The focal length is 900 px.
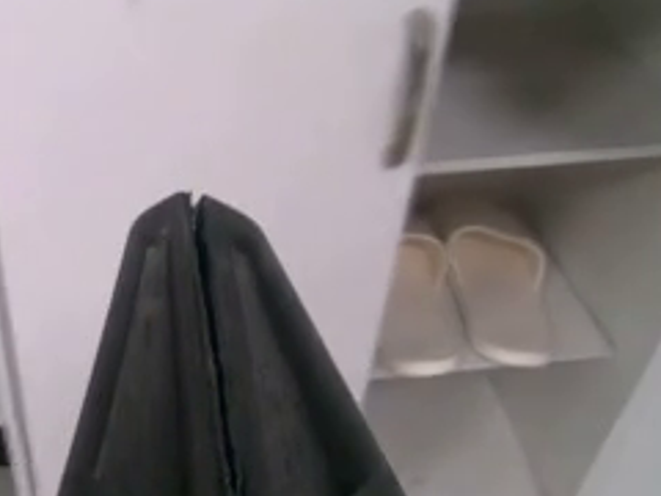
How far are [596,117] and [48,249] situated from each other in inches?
16.09

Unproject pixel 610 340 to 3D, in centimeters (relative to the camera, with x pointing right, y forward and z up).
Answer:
(21.8, 81.1, -7.6)

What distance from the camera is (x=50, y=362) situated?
1.781 ft

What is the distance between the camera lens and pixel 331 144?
49.8 cm

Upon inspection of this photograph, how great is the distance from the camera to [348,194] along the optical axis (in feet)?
1.73

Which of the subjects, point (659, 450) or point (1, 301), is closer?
point (1, 301)

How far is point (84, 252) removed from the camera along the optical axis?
1.617 ft

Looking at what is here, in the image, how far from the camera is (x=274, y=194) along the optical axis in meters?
0.51

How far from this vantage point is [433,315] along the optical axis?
0.80 m

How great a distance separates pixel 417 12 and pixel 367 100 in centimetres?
5.1

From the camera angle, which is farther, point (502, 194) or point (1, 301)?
point (502, 194)

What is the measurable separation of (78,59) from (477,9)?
1.499ft

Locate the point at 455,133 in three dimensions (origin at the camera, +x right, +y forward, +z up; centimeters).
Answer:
(8.0, 65.8, 7.8)

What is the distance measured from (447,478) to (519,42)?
43.1cm

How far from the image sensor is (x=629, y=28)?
767 mm

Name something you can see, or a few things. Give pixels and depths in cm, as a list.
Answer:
- cabinet (194, 62): 43.8 cm

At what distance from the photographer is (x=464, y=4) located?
30.88 inches
